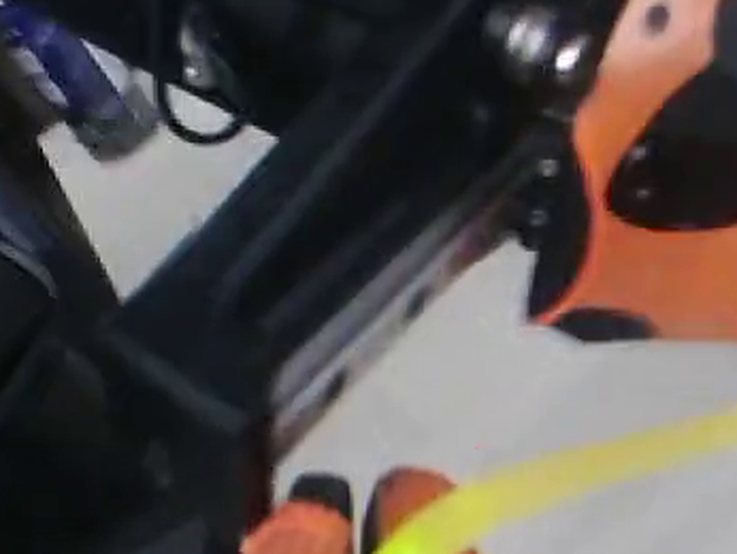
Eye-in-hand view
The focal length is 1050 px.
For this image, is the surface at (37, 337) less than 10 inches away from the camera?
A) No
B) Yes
A

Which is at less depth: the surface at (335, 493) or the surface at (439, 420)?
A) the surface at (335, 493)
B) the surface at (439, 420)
A

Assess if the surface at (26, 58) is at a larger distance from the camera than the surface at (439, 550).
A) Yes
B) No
A

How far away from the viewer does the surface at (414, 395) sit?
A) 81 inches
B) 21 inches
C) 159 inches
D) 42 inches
B

